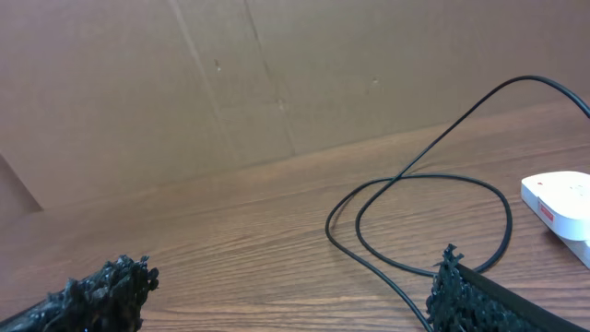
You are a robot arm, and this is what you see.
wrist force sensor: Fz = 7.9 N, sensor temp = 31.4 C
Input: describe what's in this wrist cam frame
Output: A looped cable and a white rounded object lie on a wood-grain surface with a plain brown panel behind, and two dark, rough-tipped gripper fingers show at the bottom edge.
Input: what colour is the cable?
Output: The cable is black.
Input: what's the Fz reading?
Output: 7.9 N
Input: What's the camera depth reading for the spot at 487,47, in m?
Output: 0.504 m.
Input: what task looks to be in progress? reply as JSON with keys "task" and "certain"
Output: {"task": "possibly approaching or handling the items on the table; nothing is visibly grasped", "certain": false}
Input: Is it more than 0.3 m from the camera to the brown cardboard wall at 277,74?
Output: Yes.
